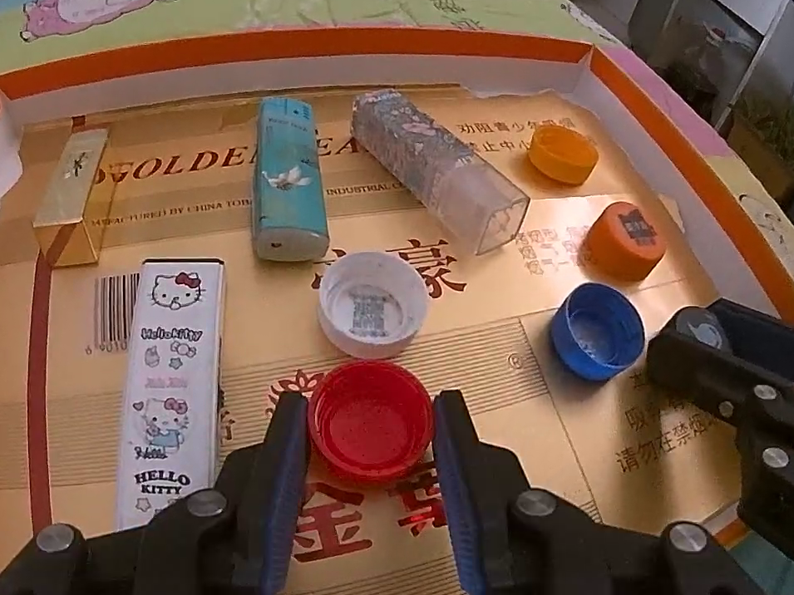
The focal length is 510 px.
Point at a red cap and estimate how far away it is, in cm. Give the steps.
Position in the image: (370, 421)
Edge pixels: (370, 360), (370, 485)
Size in pixels = 485 − 360 = 125 px
Physical size ≈ 3.1 cm
Depth = focal length × physical size ÷ size in pixels = 510 × 3.1 ÷ 125 = 12.6 cm
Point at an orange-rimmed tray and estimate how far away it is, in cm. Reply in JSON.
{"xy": [246, 59], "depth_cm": 20.2}
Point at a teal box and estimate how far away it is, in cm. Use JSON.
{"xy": [288, 180], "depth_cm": 16.2}
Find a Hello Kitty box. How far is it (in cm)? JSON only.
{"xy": [170, 383], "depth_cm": 11.8}
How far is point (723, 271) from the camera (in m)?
0.183
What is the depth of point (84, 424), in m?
0.118
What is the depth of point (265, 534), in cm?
7.2
